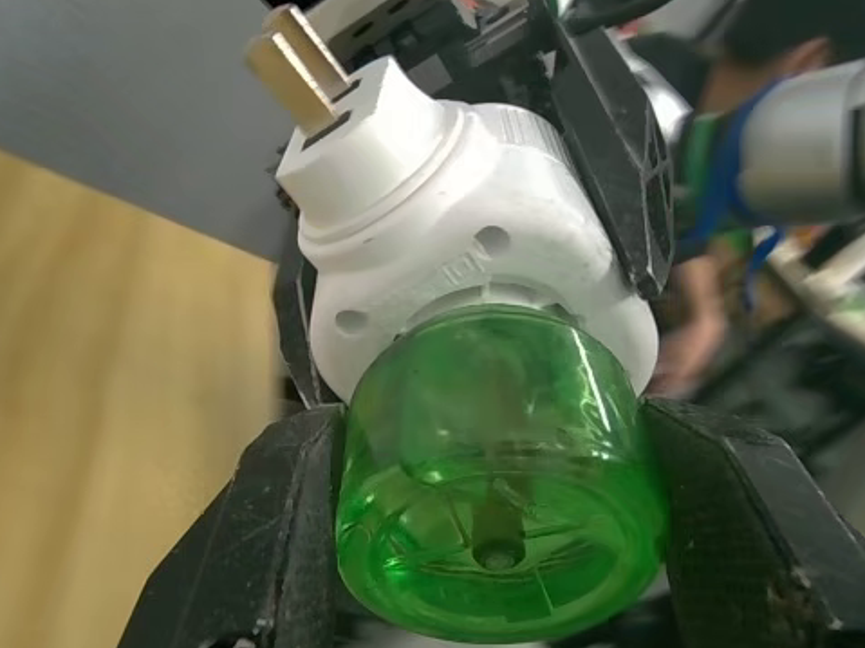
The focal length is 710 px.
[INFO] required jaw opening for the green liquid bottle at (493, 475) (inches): 1.5
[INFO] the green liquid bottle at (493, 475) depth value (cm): 8.4
